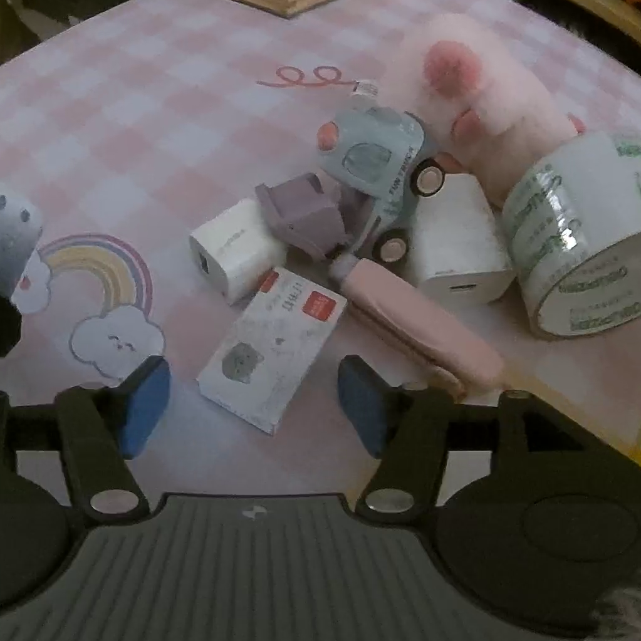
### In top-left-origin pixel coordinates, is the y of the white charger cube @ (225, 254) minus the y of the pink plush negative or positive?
positive

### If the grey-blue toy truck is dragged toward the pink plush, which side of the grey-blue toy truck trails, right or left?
left

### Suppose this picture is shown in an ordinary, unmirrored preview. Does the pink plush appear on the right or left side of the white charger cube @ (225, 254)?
right

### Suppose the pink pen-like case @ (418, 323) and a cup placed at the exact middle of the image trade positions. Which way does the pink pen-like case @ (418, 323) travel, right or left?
left

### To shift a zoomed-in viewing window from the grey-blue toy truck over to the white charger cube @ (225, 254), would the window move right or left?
left

